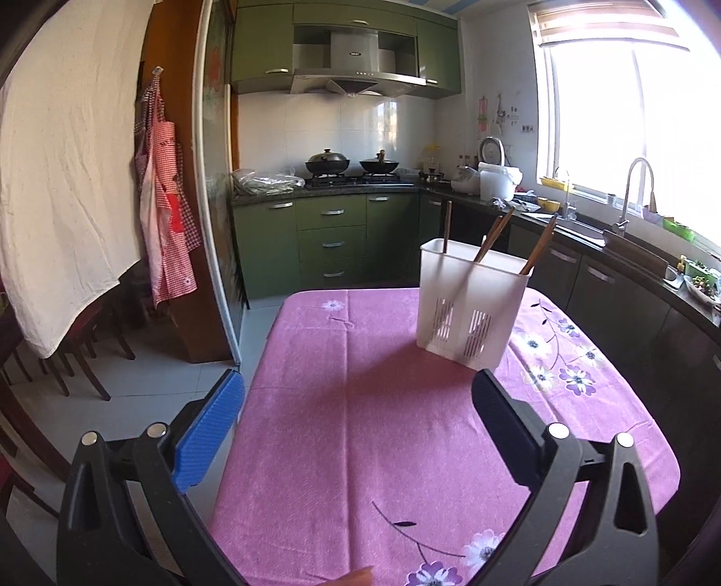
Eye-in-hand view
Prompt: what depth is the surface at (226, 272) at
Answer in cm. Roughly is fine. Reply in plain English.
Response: In camera coordinates, the surface at (226, 272) has a depth of 143 cm.

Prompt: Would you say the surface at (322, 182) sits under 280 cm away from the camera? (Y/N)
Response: Y

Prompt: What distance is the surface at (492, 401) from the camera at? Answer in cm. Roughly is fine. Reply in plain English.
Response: The distance between the lens and the surface at (492, 401) is 9 cm.

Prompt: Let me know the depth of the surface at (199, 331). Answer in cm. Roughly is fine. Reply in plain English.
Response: In this image, the depth of the surface at (199, 331) is roughly 128 cm.

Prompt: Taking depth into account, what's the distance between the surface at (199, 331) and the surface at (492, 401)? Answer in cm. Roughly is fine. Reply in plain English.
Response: The Euclidean distance from the surface at (199, 331) to the surface at (492, 401) measures 148 cm.

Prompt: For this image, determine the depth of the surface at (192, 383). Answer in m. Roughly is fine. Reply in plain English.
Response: The surface at (192, 383) is at a depth of 1.24 m.

